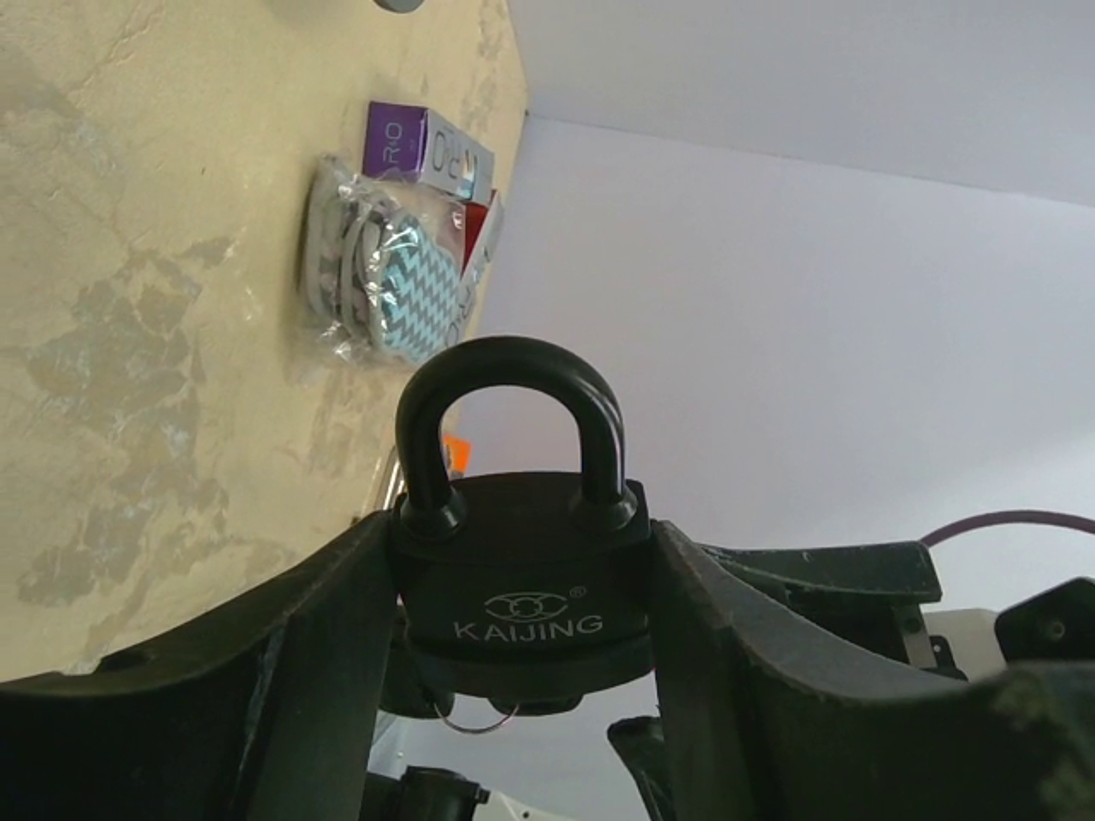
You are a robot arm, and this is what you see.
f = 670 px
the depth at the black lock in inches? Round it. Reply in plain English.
Around 5 in.
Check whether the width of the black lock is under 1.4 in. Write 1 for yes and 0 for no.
0
